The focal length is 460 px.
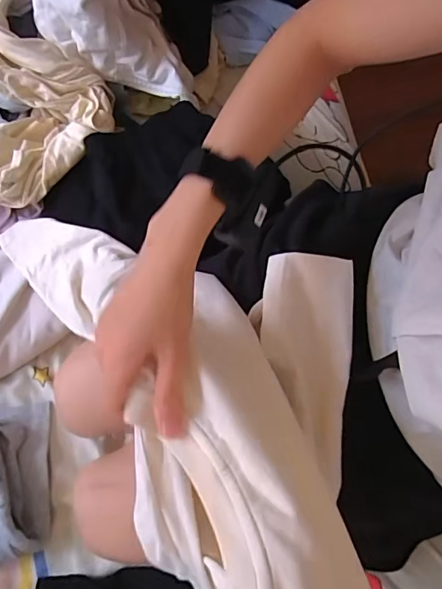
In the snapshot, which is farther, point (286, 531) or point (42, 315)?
point (42, 315)

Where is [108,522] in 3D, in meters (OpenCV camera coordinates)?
(-0.101, 0.198, 0.440)

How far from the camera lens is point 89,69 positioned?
55.3 centimetres

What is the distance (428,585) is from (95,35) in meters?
0.720

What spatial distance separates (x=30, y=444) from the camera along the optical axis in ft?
1.790

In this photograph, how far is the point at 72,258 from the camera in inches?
20.74

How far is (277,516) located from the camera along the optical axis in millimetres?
284

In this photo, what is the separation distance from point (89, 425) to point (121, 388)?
193 mm

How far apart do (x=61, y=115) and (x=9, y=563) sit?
0.530m

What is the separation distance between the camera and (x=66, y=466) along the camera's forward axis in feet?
1.787

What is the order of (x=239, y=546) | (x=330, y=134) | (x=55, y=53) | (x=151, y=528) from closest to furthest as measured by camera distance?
1. (x=239, y=546)
2. (x=151, y=528)
3. (x=55, y=53)
4. (x=330, y=134)

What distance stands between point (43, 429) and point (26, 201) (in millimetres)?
271

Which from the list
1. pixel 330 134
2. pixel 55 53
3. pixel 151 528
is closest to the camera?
pixel 151 528

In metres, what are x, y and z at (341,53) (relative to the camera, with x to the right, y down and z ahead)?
(0.086, -0.176, 0.307)

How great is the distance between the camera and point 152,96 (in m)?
0.609

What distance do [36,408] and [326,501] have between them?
0.356 meters

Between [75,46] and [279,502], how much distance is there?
55.4 centimetres

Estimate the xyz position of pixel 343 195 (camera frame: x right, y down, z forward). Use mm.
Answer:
(141, -120, 515)

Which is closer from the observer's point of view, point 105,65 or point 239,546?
point 239,546

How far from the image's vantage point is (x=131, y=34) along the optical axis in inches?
20.61

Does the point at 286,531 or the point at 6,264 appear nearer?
the point at 286,531

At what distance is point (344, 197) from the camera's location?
0.512 meters

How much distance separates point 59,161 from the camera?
0.541 metres
